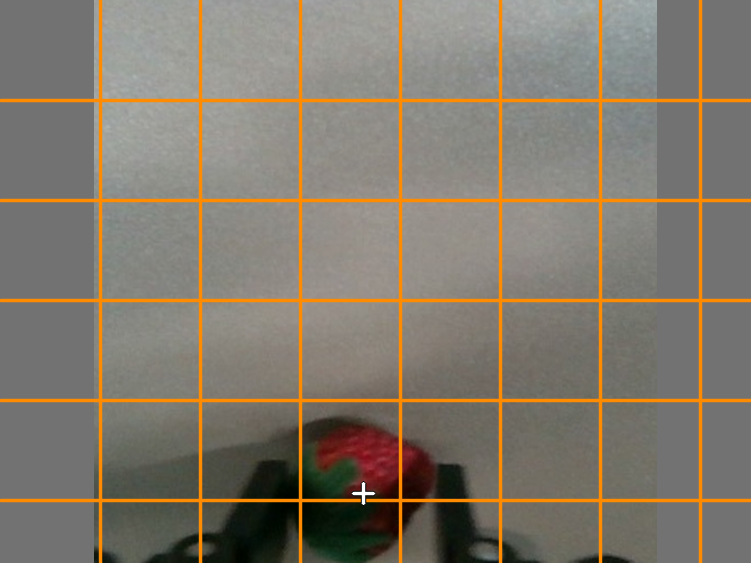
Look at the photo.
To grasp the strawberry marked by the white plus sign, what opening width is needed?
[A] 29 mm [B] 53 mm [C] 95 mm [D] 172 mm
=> A
